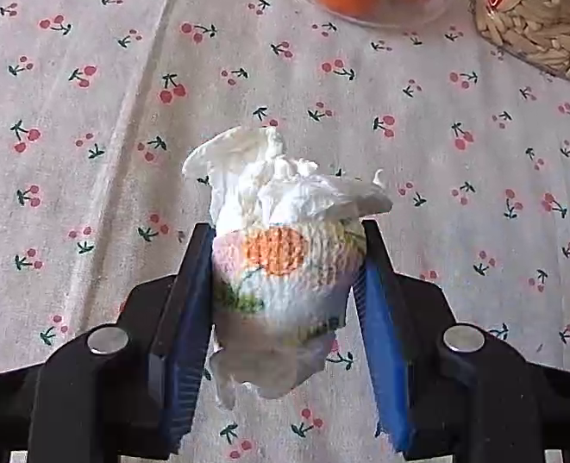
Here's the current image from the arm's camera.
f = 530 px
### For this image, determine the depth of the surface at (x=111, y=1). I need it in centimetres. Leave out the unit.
26.5

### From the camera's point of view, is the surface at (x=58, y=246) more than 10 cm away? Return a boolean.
true

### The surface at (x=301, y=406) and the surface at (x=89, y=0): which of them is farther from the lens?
surface at (x=89, y=0)

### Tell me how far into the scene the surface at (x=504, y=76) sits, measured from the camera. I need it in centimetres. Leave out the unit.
30.6

